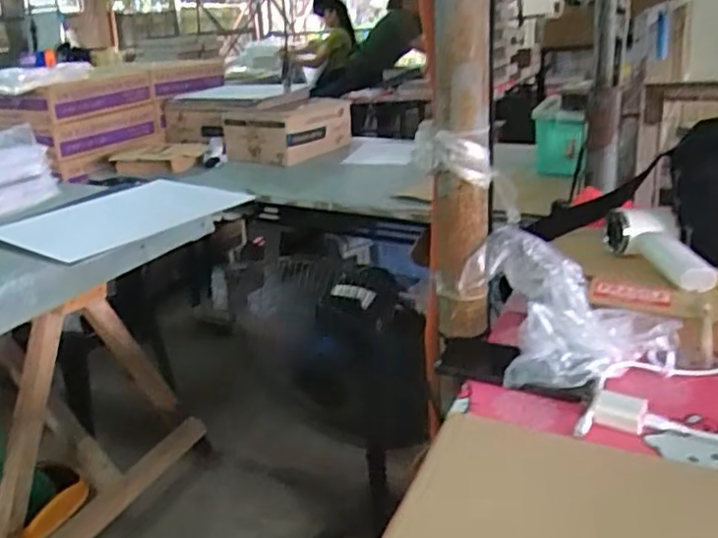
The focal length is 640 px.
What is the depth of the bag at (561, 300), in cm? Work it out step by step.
Edge pixels: (478, 248), (671, 367)
True size ≈ 25.5 cm
Size in the image = √((671 − 478)² + (367 − 248)²) = 227 px
Distance = focal length × true size / size in the image = 640 × 25.5 / 227 = 71.9 cm
